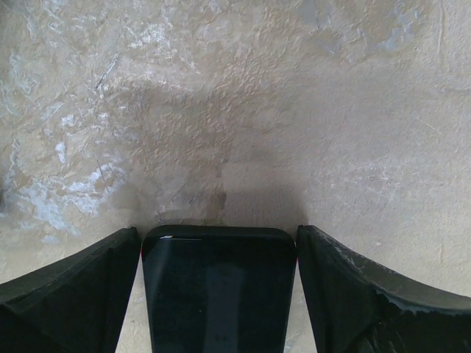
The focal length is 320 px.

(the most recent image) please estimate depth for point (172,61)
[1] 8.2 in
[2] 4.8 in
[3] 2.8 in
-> [2] 4.8 in
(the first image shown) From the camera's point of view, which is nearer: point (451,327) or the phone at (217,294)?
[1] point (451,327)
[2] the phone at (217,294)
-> [1] point (451,327)
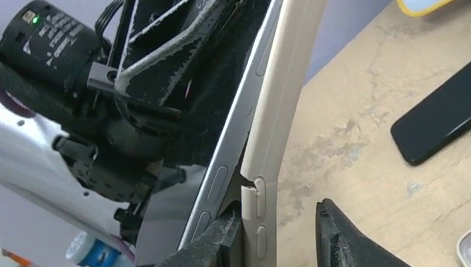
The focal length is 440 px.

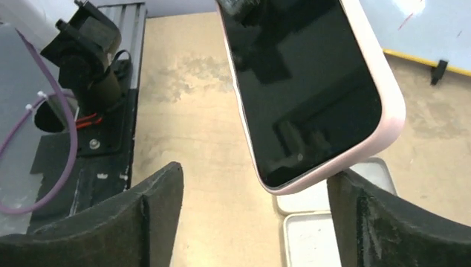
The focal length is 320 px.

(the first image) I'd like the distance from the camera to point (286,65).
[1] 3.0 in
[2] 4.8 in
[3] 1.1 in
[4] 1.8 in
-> [2] 4.8 in
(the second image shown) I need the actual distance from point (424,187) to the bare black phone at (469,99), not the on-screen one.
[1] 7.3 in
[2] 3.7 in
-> [2] 3.7 in
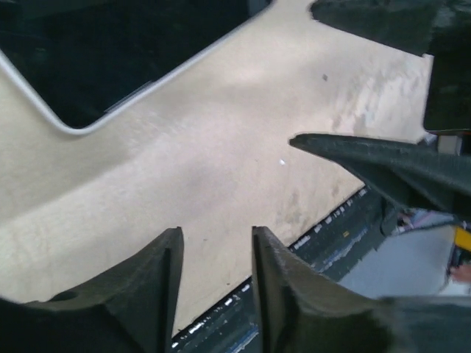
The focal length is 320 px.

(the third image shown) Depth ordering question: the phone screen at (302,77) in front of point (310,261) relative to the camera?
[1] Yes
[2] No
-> [1] Yes
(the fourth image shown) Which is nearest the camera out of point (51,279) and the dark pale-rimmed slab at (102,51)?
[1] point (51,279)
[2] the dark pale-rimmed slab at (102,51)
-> [2] the dark pale-rimmed slab at (102,51)
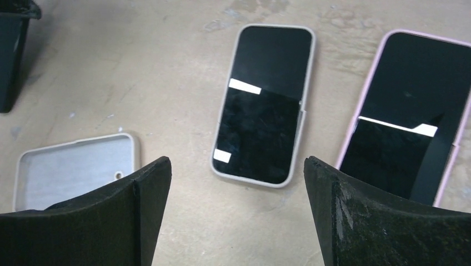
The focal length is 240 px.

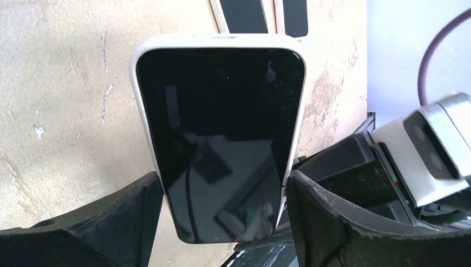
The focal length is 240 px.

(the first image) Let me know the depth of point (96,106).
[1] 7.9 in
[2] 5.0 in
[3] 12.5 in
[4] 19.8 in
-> [2] 5.0 in
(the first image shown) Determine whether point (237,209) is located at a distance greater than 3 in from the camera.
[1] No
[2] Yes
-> [2] Yes
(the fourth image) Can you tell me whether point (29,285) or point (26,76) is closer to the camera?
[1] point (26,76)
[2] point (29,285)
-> [1] point (26,76)
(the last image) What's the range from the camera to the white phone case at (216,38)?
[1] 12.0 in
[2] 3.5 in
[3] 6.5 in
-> [2] 3.5 in
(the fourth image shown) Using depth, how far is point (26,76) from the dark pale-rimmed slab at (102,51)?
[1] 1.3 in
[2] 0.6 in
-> [1] 1.3 in
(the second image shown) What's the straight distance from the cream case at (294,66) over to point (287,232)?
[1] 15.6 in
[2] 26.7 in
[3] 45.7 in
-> [1] 15.6 in
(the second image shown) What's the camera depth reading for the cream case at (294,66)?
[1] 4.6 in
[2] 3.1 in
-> [1] 4.6 in
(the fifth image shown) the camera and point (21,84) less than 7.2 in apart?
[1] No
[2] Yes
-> [1] No
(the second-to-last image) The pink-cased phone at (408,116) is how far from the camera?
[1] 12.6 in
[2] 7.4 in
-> [2] 7.4 in
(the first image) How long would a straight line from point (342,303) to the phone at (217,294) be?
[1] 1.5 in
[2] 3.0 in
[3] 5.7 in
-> [2] 3.0 in
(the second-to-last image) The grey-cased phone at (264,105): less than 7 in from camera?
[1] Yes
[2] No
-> [2] No
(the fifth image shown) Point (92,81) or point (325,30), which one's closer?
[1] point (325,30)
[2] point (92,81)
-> [1] point (325,30)
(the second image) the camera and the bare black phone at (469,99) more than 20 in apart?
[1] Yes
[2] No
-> [2] No
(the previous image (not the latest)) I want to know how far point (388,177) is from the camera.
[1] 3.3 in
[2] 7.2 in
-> [2] 7.2 in
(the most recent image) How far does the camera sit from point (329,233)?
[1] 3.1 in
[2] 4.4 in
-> [1] 3.1 in
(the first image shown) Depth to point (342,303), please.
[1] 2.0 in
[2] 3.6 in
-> [2] 3.6 in
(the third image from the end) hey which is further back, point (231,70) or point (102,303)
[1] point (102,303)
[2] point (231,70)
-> [2] point (231,70)
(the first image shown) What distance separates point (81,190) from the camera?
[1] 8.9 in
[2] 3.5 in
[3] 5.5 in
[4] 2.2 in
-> [3] 5.5 in
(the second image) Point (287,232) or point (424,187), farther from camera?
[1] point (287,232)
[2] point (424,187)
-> [1] point (287,232)
